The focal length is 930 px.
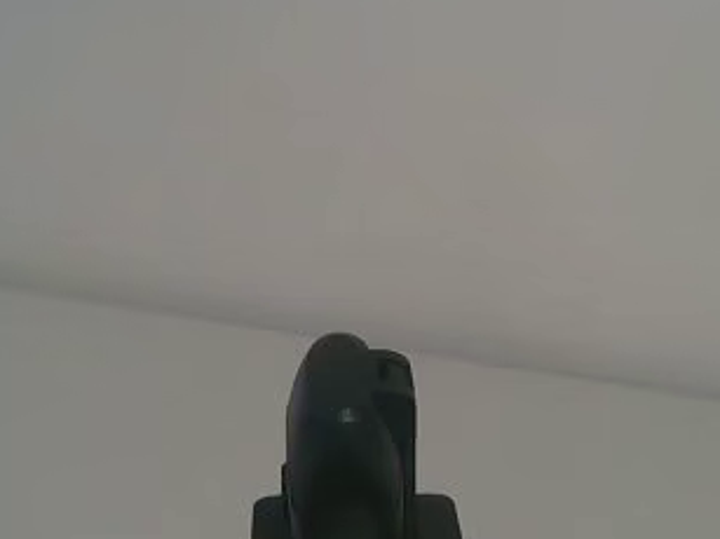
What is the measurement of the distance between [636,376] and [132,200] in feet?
1.089

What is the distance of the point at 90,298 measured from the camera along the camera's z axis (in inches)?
25.16

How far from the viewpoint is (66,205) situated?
0.618 m

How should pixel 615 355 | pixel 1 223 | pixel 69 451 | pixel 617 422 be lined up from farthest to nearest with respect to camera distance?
pixel 1 223, pixel 615 355, pixel 617 422, pixel 69 451

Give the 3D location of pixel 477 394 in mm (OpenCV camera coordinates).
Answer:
(66, 71, 523)

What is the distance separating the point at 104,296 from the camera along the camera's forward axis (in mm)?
636

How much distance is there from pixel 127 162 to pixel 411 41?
20.2 cm

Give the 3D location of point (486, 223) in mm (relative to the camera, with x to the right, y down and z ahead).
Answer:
(72, -26, 536)

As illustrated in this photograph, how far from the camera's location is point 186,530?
1.311ft

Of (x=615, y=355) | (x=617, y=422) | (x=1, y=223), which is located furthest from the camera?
(x=1, y=223)

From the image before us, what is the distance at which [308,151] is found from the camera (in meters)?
0.552

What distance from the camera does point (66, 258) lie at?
0.635m

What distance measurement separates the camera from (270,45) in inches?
21.06

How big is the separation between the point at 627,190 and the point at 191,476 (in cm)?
27.3

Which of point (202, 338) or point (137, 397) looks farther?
point (202, 338)

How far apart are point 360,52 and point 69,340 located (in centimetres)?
25.1

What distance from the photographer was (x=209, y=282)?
0.606 meters

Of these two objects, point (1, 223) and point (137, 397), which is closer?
point (137, 397)

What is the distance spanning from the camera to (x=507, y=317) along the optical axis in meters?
0.554

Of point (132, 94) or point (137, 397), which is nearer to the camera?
point (137, 397)

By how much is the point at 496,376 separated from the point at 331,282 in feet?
0.382

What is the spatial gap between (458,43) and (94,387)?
0.907 feet

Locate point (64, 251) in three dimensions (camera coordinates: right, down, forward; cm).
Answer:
(-20.5, -1.2, 63.3)
